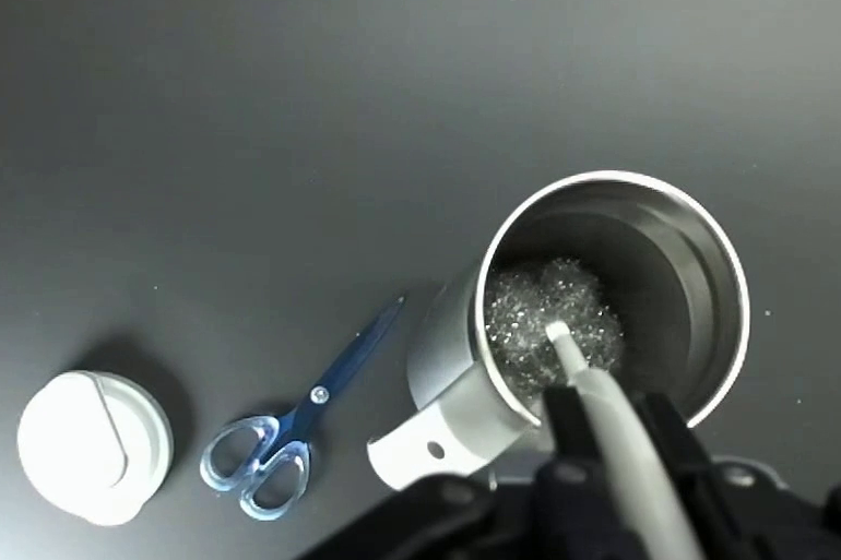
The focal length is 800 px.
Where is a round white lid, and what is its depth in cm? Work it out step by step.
Pixel: (95, 428)
Edges: (25, 409), (162, 478)
Size in the image = sqrt((162 - 25)**2 + (478 - 409)**2) = 153 px
Physical size ~ 8.7 cm
Distance = focal length * physical size / size in the image = 800 * 8.7 / 153 = 45.5 cm
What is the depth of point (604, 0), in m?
0.44
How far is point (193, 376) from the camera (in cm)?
47.8
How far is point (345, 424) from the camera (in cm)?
48.6
